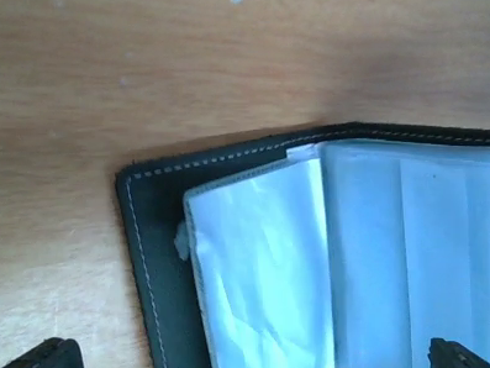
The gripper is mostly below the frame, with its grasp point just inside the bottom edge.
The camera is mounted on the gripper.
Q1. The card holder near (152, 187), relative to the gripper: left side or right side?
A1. Left

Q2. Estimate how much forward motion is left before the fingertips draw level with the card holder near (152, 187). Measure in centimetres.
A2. 5.4 cm

